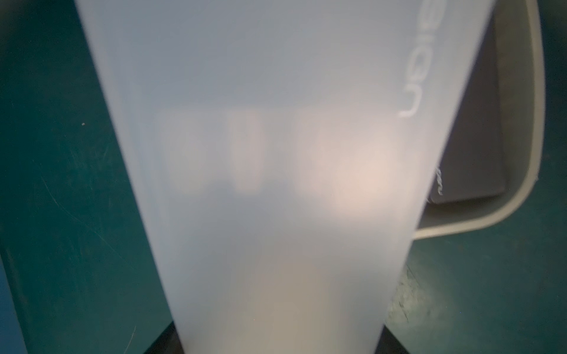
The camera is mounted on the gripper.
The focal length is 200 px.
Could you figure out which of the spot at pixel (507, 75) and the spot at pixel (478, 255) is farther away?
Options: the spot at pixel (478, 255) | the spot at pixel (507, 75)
the spot at pixel (478, 255)
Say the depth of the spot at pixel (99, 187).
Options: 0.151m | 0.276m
0.276m
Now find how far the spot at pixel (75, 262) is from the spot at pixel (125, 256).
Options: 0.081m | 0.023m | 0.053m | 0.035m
0.081m
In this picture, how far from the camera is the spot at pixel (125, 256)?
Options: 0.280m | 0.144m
0.280m
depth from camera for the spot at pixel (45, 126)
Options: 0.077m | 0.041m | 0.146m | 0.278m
0.278m
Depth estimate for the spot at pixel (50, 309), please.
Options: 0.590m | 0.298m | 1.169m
0.298m
